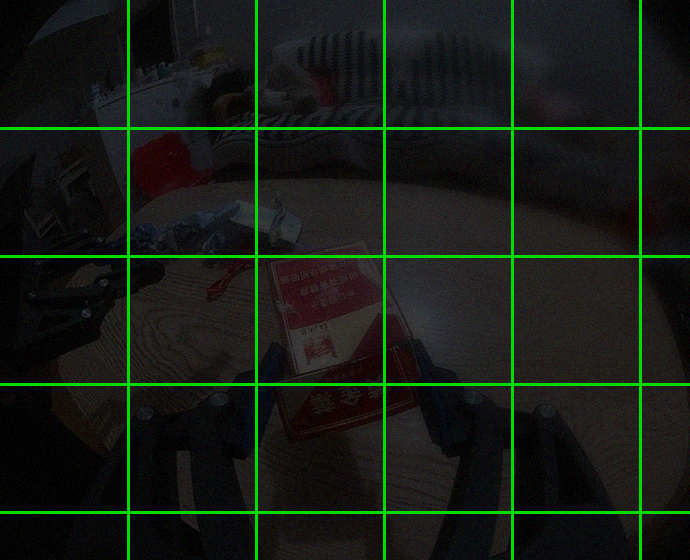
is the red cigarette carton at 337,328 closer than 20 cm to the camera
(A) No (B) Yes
(B)
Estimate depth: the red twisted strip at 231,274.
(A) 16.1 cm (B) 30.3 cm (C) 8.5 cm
(B)
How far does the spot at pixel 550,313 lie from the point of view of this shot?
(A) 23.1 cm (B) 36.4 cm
(A)
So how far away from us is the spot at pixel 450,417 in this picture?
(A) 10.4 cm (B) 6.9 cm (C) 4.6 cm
(B)
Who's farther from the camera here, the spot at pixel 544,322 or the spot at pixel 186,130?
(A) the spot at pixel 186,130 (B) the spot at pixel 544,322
(A)
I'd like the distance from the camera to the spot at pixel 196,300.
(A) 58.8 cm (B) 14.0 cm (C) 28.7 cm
(C)
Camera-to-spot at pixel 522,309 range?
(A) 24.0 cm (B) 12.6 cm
(A)
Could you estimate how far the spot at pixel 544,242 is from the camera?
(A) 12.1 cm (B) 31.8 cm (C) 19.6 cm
(B)
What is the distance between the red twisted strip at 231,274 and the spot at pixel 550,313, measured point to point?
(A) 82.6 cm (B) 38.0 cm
(B)
